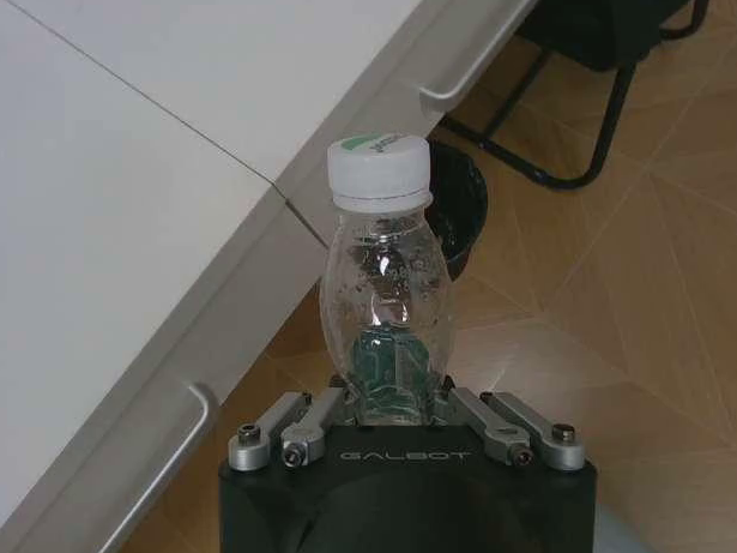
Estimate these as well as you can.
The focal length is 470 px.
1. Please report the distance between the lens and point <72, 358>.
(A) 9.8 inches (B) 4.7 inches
(A)
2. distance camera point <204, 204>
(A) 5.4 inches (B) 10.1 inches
(B)
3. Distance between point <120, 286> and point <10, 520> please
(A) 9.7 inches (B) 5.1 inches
(B)
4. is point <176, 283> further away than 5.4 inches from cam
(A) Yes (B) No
(A)
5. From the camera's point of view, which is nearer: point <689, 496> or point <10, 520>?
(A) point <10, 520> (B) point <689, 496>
(A)
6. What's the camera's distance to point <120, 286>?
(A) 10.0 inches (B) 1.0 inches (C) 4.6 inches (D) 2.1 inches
(A)
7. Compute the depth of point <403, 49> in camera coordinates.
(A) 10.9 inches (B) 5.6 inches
(A)
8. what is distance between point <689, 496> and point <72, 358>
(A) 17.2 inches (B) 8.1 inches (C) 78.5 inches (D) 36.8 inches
(D)
